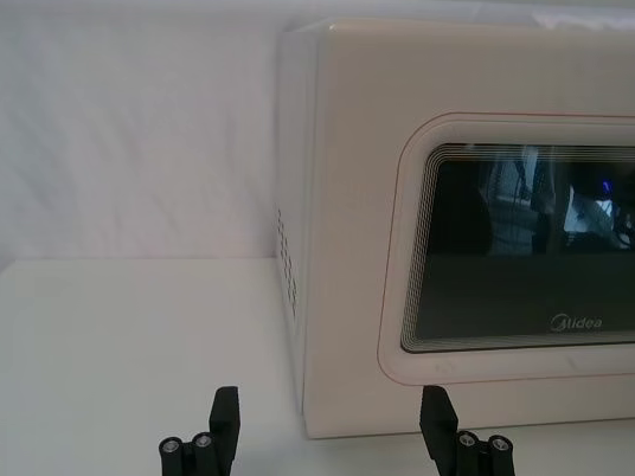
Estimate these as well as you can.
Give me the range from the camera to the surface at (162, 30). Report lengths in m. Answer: The depth is 0.464 m.
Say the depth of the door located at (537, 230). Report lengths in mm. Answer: It's about 263 mm away.
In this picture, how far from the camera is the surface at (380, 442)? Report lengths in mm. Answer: Depth: 320 mm.
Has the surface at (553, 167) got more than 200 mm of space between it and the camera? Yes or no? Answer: yes
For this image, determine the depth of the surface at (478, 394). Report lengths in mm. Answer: I'd estimate 297 mm.
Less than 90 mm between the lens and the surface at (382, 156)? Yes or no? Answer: no
